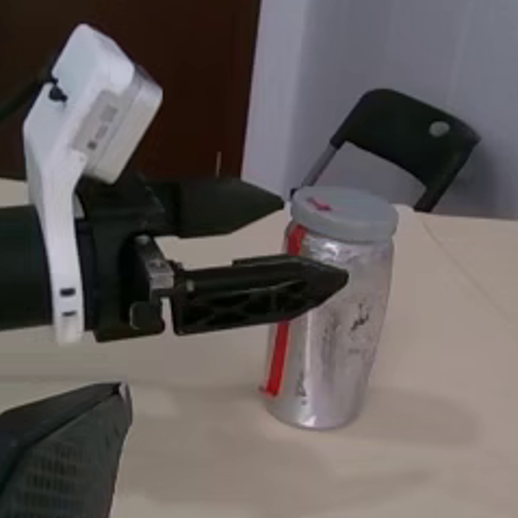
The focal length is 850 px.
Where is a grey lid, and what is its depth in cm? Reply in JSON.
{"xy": [343, 213], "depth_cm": 37.5}
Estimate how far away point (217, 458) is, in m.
0.386
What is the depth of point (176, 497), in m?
0.357
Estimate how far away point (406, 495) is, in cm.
39.2
